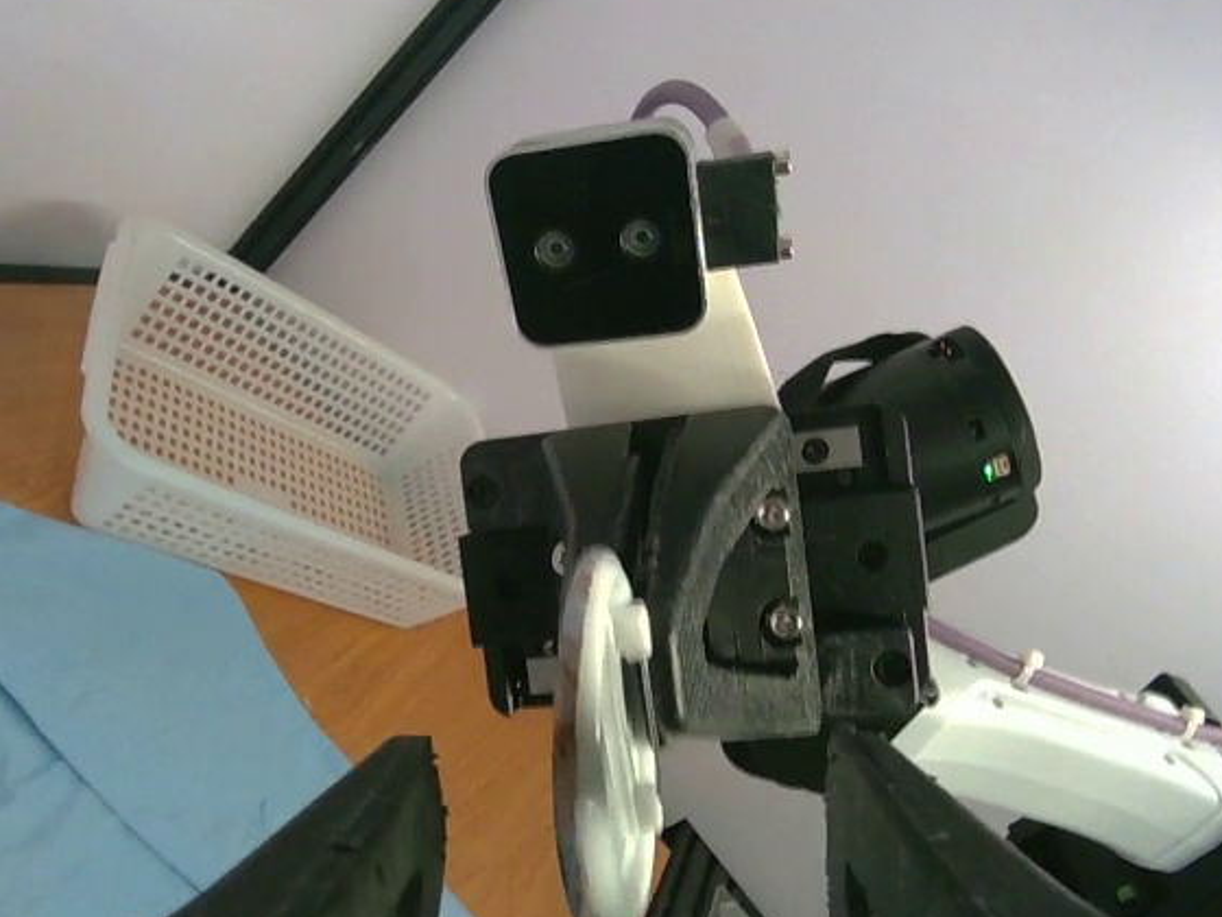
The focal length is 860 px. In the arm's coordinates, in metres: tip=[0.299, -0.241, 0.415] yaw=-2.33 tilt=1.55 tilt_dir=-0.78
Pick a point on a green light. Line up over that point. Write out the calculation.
Green light: pixel (987, 472)
Spot straight below the gripper: (605, 807)
Error right in the image ≈ 0.098 m
Error up in the image ≈ 0.155 m
Image right, in the arm's axes = (cos(yaw), sin(yaw)) = (cos(-2.33), sin(-2.33)) = (-0.688, -0.725)
Image up, in the arm's axes = (-sin(yaw), cos(yaw)) = (0.725, -0.688)
Move = error right × image right + error up × image up = 0.098 × (-0.688, -0.725) + 0.155 × (0.725, -0.688) = (0.045, -0.178) m
Goal = tip + move = (0.299, -0.241) + (0.045, -0.178) = (0.344, -0.419) m
Distance to move = √(0.045² + (-0.178)²) = 0.184 m
Lined up before moving (within 0.02 m)? 0.184 ≥ 0.02, so no
